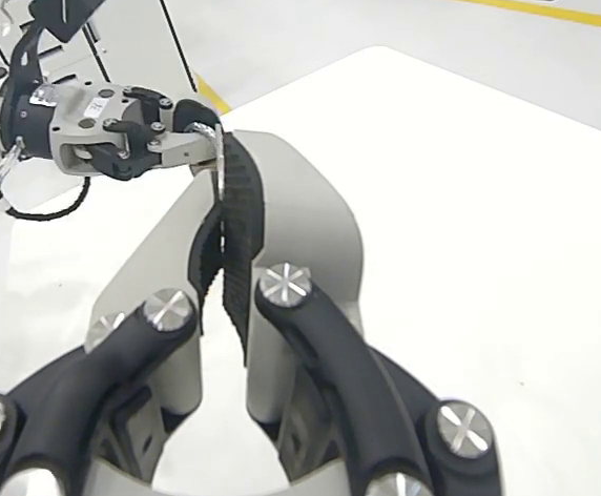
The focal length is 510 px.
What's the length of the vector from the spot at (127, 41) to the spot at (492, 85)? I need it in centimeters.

154.8

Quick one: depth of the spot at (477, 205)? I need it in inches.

18.3

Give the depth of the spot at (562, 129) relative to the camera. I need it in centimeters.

51.0

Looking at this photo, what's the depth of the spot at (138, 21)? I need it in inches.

82.0

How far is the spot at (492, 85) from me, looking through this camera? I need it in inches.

81.3

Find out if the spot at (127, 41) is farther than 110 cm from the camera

yes

